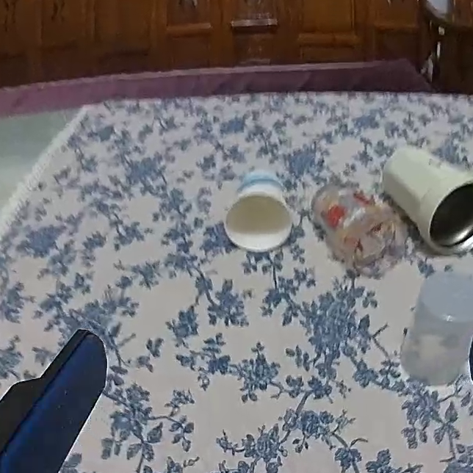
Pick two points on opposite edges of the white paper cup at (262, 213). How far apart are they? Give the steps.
Real size ≈ 6.7 cm
Endpoints: (234, 200), (291, 226)
Size in the image = √((291 − 234)² + (226 − 200)²) = 63 px
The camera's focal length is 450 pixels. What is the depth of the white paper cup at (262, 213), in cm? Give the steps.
Depth = focal length × real size ÷ size in the image = 450 × 6.7 ÷ 63 = 47.9 cm
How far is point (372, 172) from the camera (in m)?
0.642
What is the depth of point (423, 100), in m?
0.891
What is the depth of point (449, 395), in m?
0.332
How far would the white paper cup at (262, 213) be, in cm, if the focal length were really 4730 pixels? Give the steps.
Depth = focal length × real size ÷ size in the image = 4730 × 6.7 ÷ 63 = 503.0 cm
